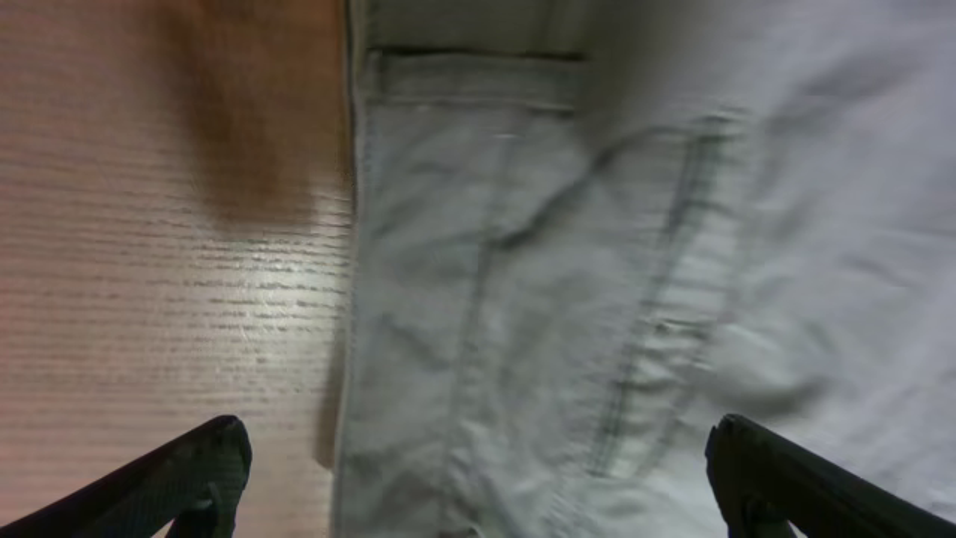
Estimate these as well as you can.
How far forward along the gripper's pointing direction does the grey cloth seen at (655, 233) sit relative to the gripper's fingertips?
8.8 centimeters.
Left of the end effector or right of it, where's the grey cloth seen at (655, 233)?
Right.
